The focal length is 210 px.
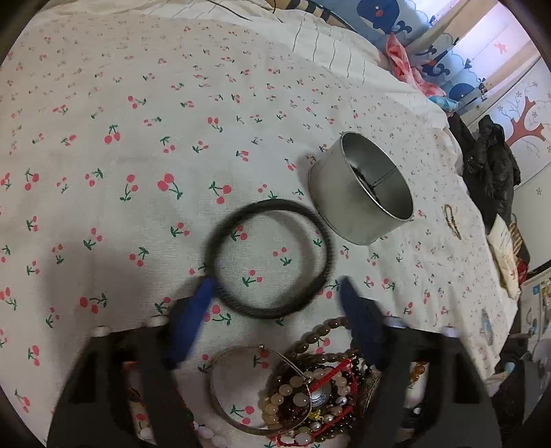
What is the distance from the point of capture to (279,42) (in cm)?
33.2

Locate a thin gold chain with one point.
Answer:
(453,221)

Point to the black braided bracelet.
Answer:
(269, 258)

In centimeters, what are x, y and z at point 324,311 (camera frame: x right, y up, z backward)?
(3.6, -6.1, -13.8)

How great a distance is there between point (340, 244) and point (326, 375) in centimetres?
10.4

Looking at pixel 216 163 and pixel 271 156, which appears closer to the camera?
pixel 216 163

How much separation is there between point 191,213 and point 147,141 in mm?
66

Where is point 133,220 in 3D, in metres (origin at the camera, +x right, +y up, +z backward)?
(-0.083, 0.003, -0.106)

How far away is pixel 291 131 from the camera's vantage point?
0.213m

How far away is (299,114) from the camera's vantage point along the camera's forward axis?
236 millimetres

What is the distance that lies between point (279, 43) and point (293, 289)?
47.0 cm

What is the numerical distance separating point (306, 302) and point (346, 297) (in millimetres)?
38

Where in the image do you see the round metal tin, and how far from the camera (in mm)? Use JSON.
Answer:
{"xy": [362, 193], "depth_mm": 144}

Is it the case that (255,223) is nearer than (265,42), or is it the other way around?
(255,223)

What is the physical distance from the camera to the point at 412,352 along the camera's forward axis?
0.186 ft

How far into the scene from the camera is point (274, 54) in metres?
0.285

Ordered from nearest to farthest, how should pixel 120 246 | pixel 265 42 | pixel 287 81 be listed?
pixel 120 246
pixel 287 81
pixel 265 42

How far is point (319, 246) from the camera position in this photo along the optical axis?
0.156 m

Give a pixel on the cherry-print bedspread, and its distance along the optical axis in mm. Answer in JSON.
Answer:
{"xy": [138, 138], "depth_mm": 119}

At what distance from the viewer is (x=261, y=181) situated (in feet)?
0.517

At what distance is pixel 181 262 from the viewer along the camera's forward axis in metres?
0.111
